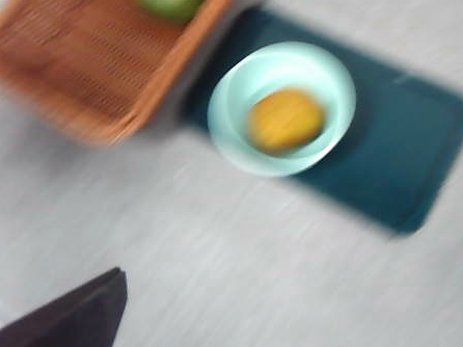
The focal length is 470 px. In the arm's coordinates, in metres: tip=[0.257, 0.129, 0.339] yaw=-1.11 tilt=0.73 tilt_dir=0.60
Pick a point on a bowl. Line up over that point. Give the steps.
Bowl: pixel (229, 98)
Spot straight below the gripper: (340, 323)
Offset right in the image: about -0.096 m
Offset up in the image: about 0.196 m
Image right, in the arm's axes = (cos(yaw), sin(yaw)) = (cos(-1.11), sin(-1.11)) = (0.445, -0.896)
Image up, in the arm's axes = (-sin(yaw), cos(yaw)) = (0.896, 0.445)
Move = offset right * image right + offset up * image up = -0.096 * (0.445, -0.896) + 0.196 * (0.896, 0.445) = (0.133, 0.173) m
Target = tip + move = (0.257, 0.129) + (0.133, 0.173) = (0.390, 0.302) m
Distance to move = sqrt(0.133^2 + 0.173^2) = 0.218 m
Already lined up (within 0.02 m)? 0.218 >= 0.02, so no
